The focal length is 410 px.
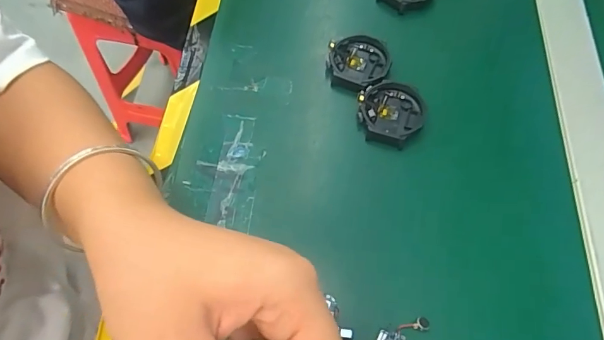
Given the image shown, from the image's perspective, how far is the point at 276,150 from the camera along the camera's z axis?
11.98 inches

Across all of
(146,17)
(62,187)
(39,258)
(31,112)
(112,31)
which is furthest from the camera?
(112,31)

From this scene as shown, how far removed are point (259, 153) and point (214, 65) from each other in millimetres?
92

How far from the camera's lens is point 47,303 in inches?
11.12

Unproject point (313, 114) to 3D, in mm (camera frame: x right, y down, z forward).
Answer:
(8, -43, 320)

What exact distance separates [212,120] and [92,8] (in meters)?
0.620

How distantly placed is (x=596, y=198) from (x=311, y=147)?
0.201 meters

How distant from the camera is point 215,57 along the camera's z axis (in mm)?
343

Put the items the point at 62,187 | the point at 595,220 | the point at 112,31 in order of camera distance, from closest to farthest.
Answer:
the point at 62,187
the point at 595,220
the point at 112,31

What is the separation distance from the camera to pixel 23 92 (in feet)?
0.795

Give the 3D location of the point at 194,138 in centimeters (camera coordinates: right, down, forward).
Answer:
(-8.0, -2.3, 30.6)

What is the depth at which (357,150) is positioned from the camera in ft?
1.017

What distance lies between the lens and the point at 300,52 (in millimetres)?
348

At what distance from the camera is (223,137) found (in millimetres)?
308

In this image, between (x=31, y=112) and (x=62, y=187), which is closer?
(x=62, y=187)

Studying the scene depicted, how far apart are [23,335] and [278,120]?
0.737 feet

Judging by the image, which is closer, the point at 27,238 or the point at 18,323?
the point at 18,323

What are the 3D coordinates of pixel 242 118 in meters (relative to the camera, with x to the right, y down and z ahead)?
(-0.046, -0.039, 0.316)

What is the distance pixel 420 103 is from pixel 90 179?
235mm

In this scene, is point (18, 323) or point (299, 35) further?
point (299, 35)

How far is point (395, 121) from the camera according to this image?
1.036 ft

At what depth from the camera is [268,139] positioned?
0.308 meters
